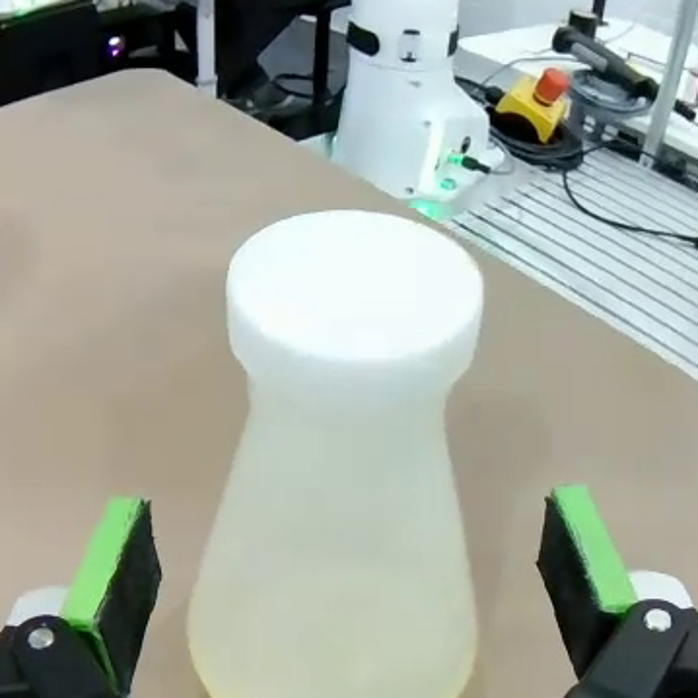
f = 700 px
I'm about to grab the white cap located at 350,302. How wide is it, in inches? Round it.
Close to 2 in.
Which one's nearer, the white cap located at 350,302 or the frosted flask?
The white cap is nearer the lens.
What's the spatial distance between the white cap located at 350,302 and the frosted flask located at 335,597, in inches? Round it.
roughly 3 in
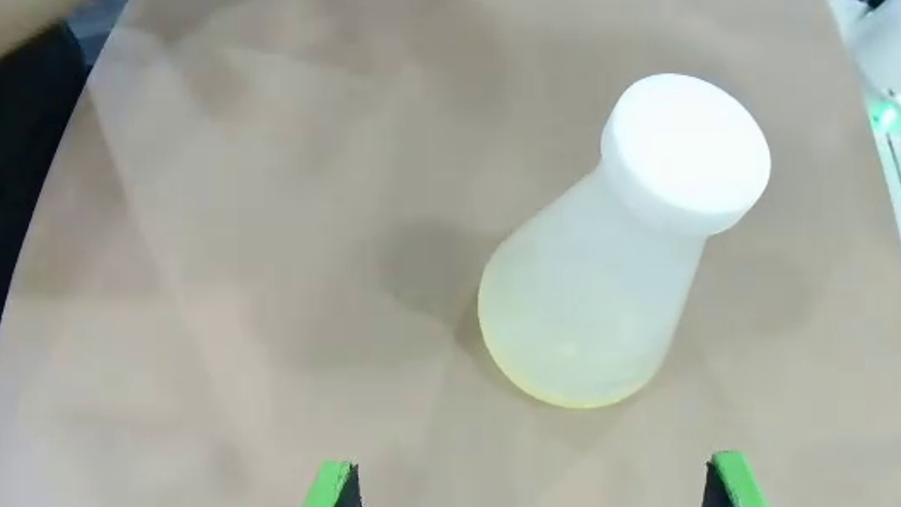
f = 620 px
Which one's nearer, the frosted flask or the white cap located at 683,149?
The white cap is nearer the lens.
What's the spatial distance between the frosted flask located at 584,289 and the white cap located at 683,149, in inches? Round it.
roughly 3 in
